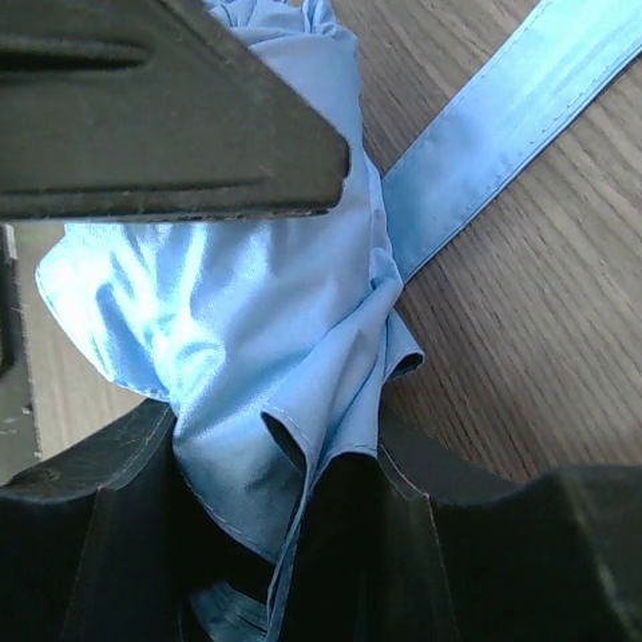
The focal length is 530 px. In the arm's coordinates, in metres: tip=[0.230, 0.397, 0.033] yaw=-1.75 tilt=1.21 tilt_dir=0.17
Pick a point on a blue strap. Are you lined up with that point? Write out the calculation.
Blue strap: at (570, 47)
Where the gripper would land if it went straight down: (270, 383)
Offset right in the picture ≈ 0.080 m
Offset up in the picture ≈ 0.078 m
Picture right, in the arm's axes = (cos(yaw), sin(yaw)) = (cos(-1.75), sin(-1.75)) = (-0.178, -0.984)
Picture up, in the arm's axes = (-sin(yaw), cos(yaw)) = (0.984, -0.178)
Move = offset right × picture right + offset up × picture up = 0.080 × (-0.178, -0.984) + 0.078 × (0.984, -0.178) = (0.063, -0.093) m
New position = tip + move = (0.230, 0.397) + (0.063, -0.093) = (0.293, 0.304) m
Distance to move = √(0.063² + (-0.093)²) = 0.112 m
Lined up (within 0.02 m)? 0.112 ≥ 0.02, so no
